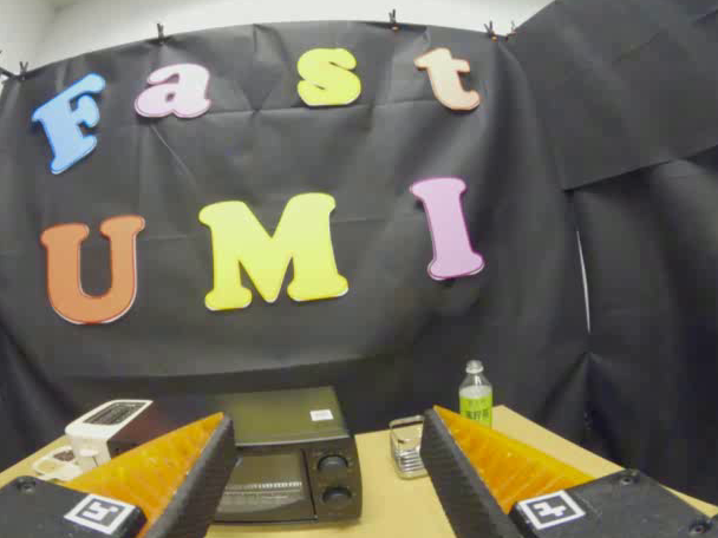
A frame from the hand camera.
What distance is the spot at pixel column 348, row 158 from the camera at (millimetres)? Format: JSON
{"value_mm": 1028}
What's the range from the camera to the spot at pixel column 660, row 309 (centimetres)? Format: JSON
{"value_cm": 76.5}
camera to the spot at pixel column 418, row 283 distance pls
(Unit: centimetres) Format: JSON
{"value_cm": 97.4}
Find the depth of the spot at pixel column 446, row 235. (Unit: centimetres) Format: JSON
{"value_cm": 100.2}
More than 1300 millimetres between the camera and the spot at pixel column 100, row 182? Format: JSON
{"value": false}
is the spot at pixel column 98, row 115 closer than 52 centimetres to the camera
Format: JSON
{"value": false}
